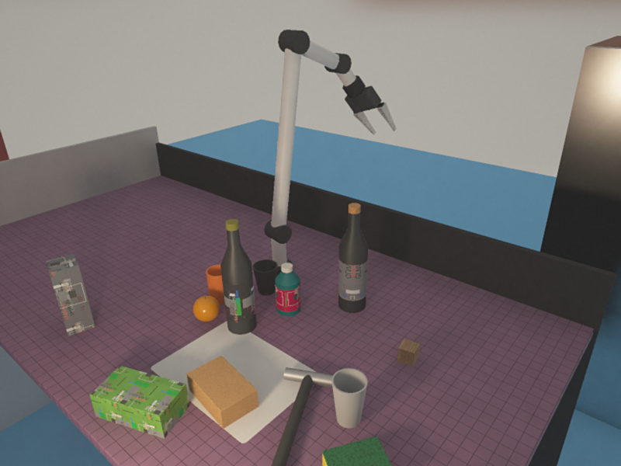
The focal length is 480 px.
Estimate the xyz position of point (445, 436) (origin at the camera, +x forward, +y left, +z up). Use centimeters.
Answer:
(93.6, -26.3, -39.7)

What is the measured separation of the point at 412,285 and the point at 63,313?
948 millimetres

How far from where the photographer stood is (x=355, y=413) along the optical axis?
0.938 meters

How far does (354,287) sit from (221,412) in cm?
48.2

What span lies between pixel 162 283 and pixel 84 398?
0.463 meters

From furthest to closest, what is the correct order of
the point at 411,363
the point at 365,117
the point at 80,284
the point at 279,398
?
the point at 365,117 > the point at 80,284 > the point at 411,363 > the point at 279,398

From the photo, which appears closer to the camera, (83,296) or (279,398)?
(279,398)

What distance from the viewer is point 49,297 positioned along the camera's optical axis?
1.394 meters

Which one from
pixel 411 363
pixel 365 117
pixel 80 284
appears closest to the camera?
pixel 411 363

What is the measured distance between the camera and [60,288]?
1.178 metres

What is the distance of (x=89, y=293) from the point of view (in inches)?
55.61

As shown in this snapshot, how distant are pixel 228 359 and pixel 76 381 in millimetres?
342

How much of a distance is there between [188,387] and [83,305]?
0.382 metres

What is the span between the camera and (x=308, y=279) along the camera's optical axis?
1456mm

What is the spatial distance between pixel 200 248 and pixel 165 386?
716mm

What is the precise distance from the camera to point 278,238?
1401mm

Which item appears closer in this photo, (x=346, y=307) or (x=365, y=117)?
(x=346, y=307)

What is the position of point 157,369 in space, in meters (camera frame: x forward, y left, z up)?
(1.118, 0.355, -0.317)

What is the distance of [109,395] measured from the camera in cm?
96.4

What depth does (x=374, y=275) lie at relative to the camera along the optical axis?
1.474m

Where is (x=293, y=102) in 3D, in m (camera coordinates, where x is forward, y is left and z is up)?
(1.285, 0.045, 0.350)

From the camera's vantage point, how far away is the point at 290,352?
1162 mm
